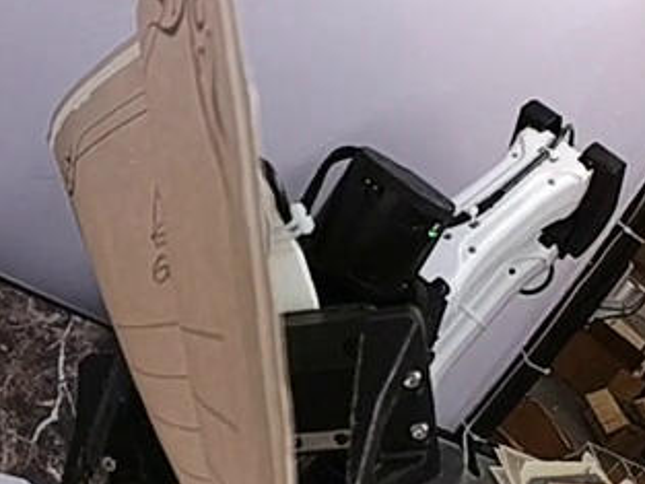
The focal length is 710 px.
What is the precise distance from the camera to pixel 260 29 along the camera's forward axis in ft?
2.234

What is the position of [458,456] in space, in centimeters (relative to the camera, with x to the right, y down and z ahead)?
(18.0, 27.5, 88.0)

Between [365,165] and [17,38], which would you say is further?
[17,38]

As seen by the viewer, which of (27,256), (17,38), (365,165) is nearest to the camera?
(365,165)

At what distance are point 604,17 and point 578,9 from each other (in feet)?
0.107

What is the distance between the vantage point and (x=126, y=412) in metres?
0.268

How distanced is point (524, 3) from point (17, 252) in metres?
0.619

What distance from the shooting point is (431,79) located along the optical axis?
711 millimetres

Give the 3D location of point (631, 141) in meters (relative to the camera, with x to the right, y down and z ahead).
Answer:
(0.350, -0.117, 0.747)

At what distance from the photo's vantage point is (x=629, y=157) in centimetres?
75.5

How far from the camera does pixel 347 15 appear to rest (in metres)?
0.680

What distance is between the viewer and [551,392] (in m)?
3.287

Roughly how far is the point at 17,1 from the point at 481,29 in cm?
47.2

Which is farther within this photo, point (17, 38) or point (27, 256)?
point (27, 256)

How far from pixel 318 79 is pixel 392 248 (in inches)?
15.76

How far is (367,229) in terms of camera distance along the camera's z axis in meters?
0.342

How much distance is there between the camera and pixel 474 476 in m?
0.855

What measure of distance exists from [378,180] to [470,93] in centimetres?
42.0

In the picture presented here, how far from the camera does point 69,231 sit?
75.6 centimetres

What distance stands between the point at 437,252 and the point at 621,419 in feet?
10.891

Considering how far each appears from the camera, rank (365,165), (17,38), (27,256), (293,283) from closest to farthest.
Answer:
(293,283) < (365,165) < (17,38) < (27,256)

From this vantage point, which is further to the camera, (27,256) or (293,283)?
(27,256)

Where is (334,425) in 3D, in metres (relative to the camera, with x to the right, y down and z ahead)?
(0.006, 0.075, 0.282)
